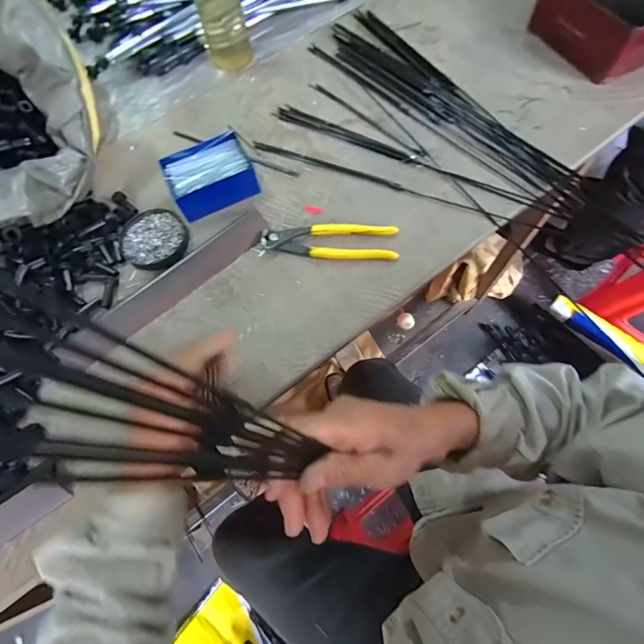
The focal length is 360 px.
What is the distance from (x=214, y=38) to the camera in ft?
1.910

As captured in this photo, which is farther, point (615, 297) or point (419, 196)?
point (615, 297)

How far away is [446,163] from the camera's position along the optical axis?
0.507 meters

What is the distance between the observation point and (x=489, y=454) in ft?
0.950

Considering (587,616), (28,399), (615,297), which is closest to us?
(587,616)

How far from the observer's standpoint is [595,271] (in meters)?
1.242

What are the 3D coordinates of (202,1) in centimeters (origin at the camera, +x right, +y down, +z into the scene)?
(-17.8, -47.7, 53.3)

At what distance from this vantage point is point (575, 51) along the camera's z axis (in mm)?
556

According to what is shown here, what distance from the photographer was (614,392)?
0.294 metres

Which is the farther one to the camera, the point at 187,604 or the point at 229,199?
the point at 187,604

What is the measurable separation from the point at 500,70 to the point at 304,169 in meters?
0.367

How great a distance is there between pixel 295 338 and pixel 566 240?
1057 millimetres

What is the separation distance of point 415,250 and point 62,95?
0.462m

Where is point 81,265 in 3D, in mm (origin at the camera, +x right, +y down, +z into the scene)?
(-302, -70, 450)

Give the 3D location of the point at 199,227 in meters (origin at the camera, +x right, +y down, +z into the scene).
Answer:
(-0.165, -0.128, 0.483)

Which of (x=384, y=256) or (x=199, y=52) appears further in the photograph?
(x=199, y=52)

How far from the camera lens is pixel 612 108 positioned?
0.529m

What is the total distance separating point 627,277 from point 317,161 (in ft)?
3.639

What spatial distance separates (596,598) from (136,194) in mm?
617

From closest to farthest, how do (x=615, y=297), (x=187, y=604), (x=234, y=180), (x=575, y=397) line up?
(x=575, y=397), (x=234, y=180), (x=187, y=604), (x=615, y=297)

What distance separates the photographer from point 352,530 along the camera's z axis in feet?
3.116

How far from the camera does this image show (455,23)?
2.024 ft

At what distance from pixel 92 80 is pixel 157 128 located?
0.564 feet
